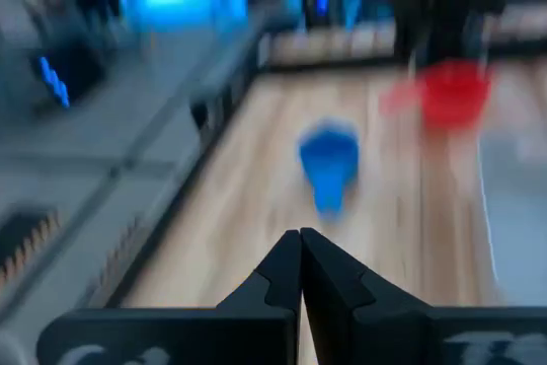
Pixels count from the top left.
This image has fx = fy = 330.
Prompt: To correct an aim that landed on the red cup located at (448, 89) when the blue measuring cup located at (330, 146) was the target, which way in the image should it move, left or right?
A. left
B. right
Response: A.

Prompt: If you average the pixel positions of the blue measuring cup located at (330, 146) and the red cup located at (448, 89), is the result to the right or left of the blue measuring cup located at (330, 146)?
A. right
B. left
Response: A.

